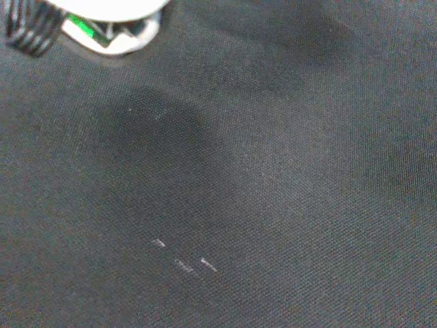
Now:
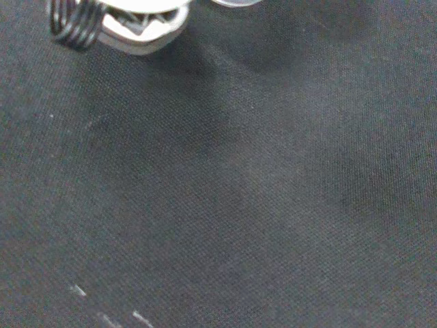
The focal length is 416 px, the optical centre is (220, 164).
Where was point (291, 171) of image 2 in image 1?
[322, 151]
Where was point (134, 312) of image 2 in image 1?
[202, 259]
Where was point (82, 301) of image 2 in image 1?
[163, 251]
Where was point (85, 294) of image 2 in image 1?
[165, 246]
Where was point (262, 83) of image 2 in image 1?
[295, 77]
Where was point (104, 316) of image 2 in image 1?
[179, 261]
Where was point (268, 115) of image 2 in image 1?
[301, 105]
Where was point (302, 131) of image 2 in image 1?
[330, 117]
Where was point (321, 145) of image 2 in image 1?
[346, 128]
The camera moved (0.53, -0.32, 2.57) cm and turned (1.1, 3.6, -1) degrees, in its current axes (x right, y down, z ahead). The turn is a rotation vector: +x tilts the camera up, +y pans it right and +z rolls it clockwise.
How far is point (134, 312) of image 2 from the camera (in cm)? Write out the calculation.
In image 1: (202, 259)
Lens distortion: small
With the camera's turn undone = (202, 259) rotated by (-1.1, -3.6, 1) degrees = (174, 267)
Parallax in y = 267 - 312 = -45 px
Pixels from centre = 267 - 164 = 103 px
Depth = (focal length × move down - pixels from centre × move ahead) / parallax = (416 × (-0.32) - 103 × 2.57) / (-45) = (-133.12 - 264.71) / (-45) = -397.83 / (-45) = 8.8 cm
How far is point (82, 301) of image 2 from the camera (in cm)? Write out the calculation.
In image 1: (163, 251)
Lens distortion: small
With the camera's turn undone = (163, 251) rotated by (-1.1, -3.6, 1) degrees = (134, 259)
Parallax in x = 134 - 82 = 52 px
Pixels from centre = 134 - 220 = -86 px
Depth = (focal length × move right - pixels from centre × move ahead) / parallax = (416 × 0.53 - (-86) × 2.57) / 52 = (220.48 - (-221.02)) / 52 = 441.5 / 52 = 8.5 cm
